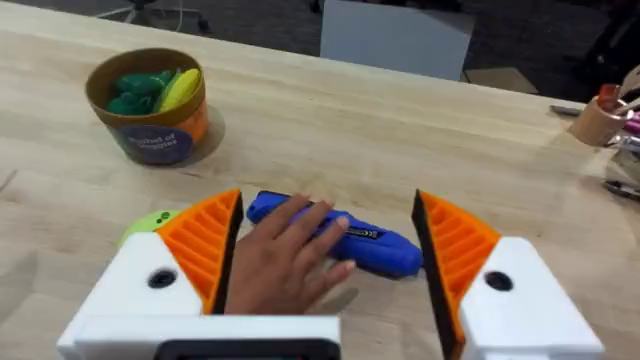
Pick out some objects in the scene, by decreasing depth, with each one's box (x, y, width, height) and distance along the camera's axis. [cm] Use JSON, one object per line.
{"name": "wooden pen cup", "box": [567, 96, 66, 51], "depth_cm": 62.6}
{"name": "green toy vegetable", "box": [115, 70, 58, 28], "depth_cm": 49.0}
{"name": "yellow toy vegetable", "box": [159, 69, 41, 43], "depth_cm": 48.4}
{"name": "brown toy bucket", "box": [85, 48, 124, 117], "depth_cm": 48.2}
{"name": "green toy vegetable", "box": [107, 92, 46, 23], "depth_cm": 47.5}
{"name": "blue electric screwdriver", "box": [247, 191, 176, 86], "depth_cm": 46.0}

